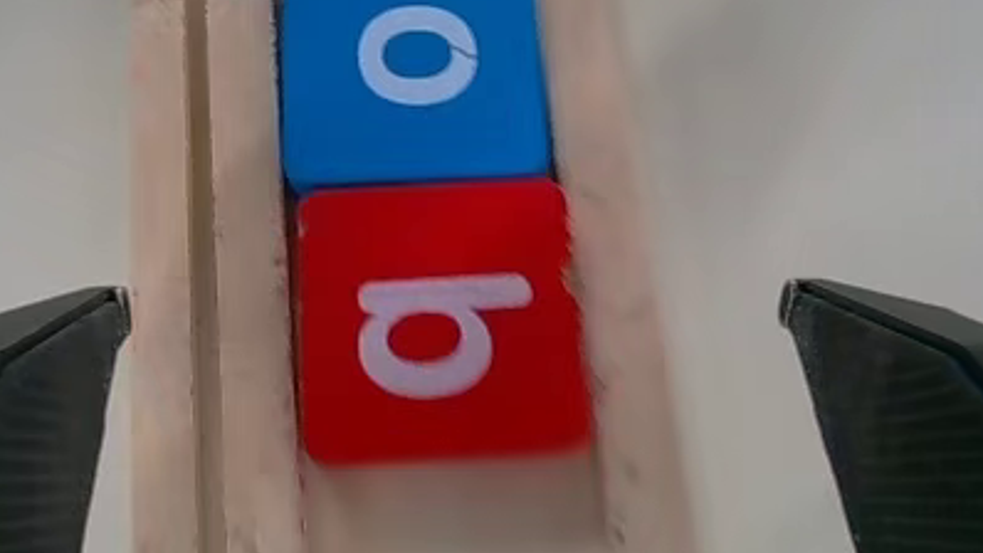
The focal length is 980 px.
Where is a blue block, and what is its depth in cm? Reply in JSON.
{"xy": [408, 45], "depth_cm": 11.8}
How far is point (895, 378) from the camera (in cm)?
8.2
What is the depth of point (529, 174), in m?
0.11
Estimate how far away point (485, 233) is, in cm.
10.9
